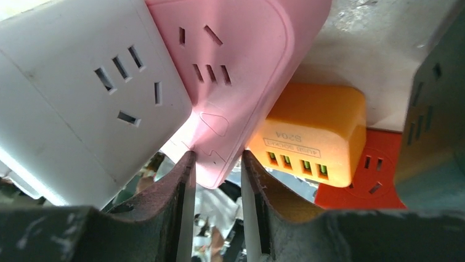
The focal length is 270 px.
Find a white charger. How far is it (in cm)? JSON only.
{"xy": [79, 103], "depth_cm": 7.3}
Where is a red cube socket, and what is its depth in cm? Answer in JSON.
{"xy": [369, 193], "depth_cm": 15.2}
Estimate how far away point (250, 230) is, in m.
0.09
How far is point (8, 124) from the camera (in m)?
0.06
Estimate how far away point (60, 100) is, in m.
0.07
